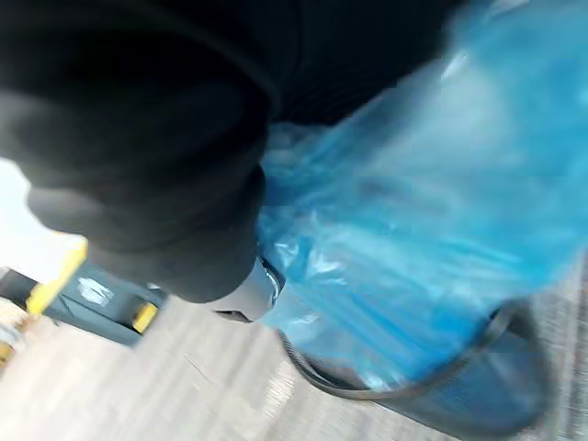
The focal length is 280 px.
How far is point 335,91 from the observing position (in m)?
0.119

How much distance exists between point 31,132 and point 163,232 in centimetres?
6.2

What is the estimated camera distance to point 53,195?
0.420ft

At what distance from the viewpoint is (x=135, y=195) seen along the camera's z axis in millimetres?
91

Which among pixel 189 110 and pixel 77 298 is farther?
pixel 77 298

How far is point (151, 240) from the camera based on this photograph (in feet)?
0.350

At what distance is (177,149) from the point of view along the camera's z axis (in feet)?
0.283

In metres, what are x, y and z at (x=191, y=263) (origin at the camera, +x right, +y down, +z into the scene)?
(-0.037, 0.012, 0.110)

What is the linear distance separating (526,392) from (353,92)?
0.734ft

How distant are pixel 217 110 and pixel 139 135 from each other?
2.5 cm

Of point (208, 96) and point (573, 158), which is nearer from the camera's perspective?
point (208, 96)

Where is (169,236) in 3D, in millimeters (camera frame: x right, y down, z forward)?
(-45, 2, 107)

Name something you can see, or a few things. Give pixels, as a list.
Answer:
- bag (413, 211)

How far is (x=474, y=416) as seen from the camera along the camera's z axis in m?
0.180

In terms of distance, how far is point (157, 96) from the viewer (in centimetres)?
7.7

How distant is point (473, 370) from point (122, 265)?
21.0 centimetres

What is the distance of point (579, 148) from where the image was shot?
0.115 m

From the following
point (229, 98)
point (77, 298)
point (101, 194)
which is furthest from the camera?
point (77, 298)
